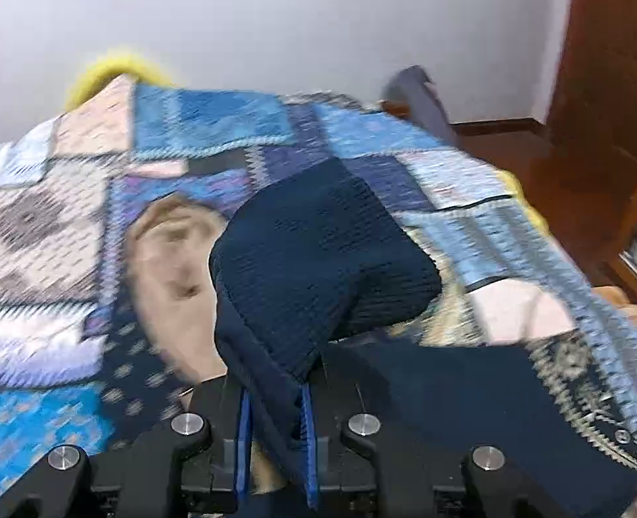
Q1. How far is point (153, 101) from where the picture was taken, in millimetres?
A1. The camera is 591 millimetres from point (153, 101).

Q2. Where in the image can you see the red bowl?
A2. I can't answer that: there isn't a red bowl in the photo.

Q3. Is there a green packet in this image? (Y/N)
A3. N.

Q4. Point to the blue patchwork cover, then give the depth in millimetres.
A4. (26, 282), 377 millimetres

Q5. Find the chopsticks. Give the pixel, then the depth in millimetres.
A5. I can't spot any chopsticks.

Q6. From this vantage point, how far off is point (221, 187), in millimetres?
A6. The depth is 549 millimetres.

